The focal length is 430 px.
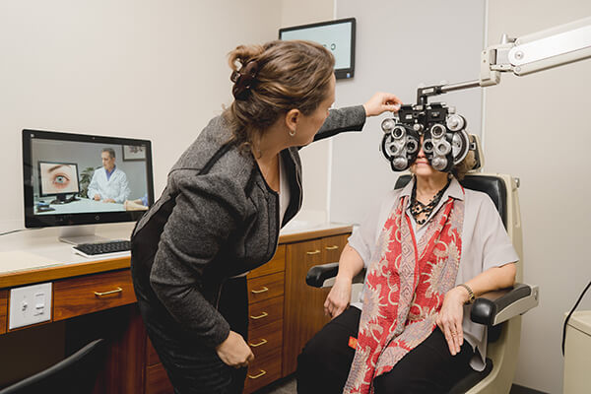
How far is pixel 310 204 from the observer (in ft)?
9.41

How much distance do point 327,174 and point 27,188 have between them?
1.73 m

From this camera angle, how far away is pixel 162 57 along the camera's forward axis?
2234mm

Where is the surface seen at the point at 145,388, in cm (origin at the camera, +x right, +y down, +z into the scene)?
(-56, 71, 158)

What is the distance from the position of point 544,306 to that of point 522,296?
0.90 metres

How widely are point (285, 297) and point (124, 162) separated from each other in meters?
0.99

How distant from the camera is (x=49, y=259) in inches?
54.5

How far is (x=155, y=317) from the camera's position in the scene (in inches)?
37.9

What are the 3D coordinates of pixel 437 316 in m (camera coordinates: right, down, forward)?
(0.44, 0.37, 1.34)

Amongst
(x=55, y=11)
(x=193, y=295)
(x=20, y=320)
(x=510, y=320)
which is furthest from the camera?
(x=55, y=11)

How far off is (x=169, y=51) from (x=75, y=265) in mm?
1371

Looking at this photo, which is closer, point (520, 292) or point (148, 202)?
point (520, 292)

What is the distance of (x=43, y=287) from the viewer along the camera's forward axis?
1249mm

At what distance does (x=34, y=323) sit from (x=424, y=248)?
123 cm

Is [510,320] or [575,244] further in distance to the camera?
[575,244]

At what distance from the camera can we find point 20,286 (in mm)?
1200

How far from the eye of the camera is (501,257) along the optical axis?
1.37m

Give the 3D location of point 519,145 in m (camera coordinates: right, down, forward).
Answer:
(1.11, -0.26, 2.11)

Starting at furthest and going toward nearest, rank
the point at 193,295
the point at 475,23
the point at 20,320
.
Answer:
the point at 475,23 → the point at 20,320 → the point at 193,295

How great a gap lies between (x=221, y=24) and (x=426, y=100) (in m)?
1.55

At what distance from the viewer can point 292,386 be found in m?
2.21

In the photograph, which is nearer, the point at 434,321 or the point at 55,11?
the point at 434,321

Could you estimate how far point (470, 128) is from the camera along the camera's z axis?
2.25 m
